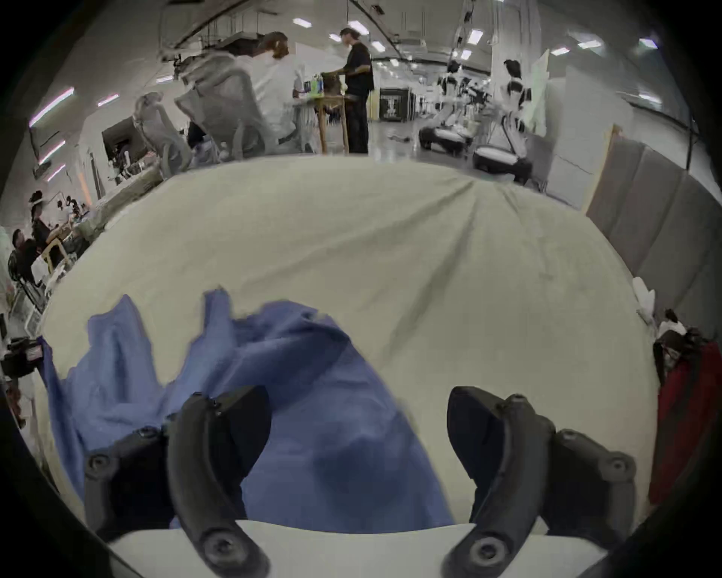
1. Give me the direct distance from the surface at (488, 353) to the surface at (295, 330).
Going straight from the surface at (488, 353) to the surface at (295, 330) covers 0.167 metres.
2. What distance separates the surface at (417, 166) from the camera?
The distance between the lens and the surface at (417, 166) is 0.527 metres.
3. camera to the surface at (251, 189) distance pls
From where the picture was taken, the surface at (251, 189) is about 0.434 metres away.
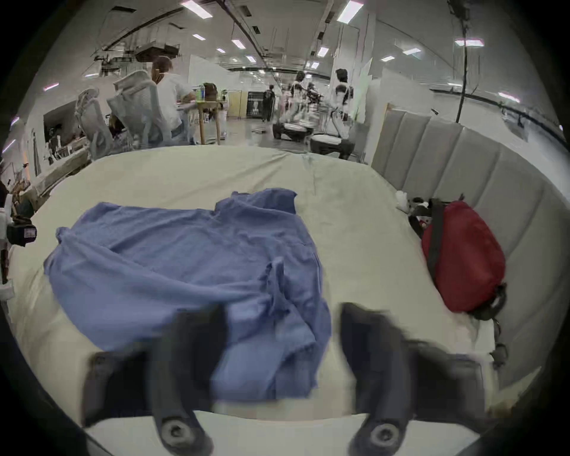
4. Give me the direct distance from the surface at (148, 210) to the surface at (185, 234).
Going straight from the surface at (148, 210) to the surface at (185, 234) covers 0.148 metres.
5. What distance separates the surface at (310, 103) from the camera?
The distance between the lens and the surface at (310, 103) is 2.742 metres.
6. camera to the surface at (146, 227) distance pls
From where the picture was taken, the surface at (146, 227) is about 0.260 metres away.
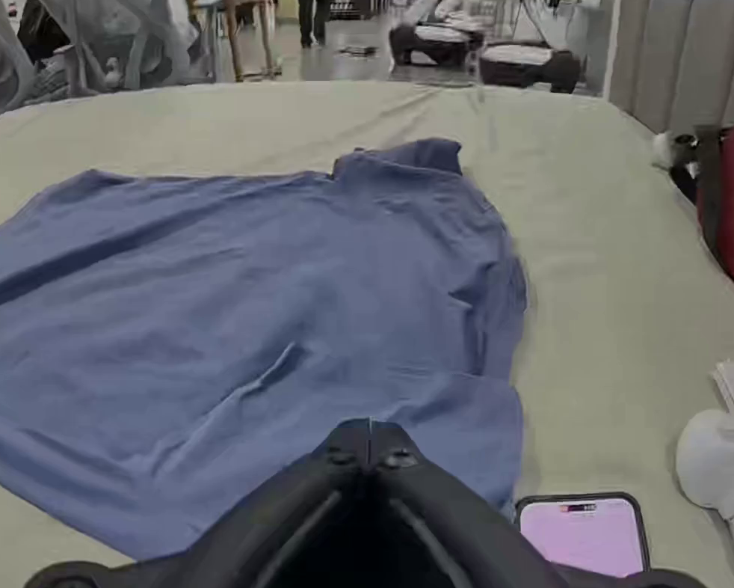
7. Give me the direct distance from the surface at (642, 34) to the surface at (23, 235).
Going straight from the surface at (642, 34) to the surface at (23, 235) covers 1.180 metres.
8. What distance separates the surface at (642, 34) from the camera?
The distance between the lens and the surface at (642, 34) is 0.673 metres.
9. camera to the surface at (334, 197) distance pls
From where the picture was taken, the surface at (334, 197) is about 0.475 metres away.
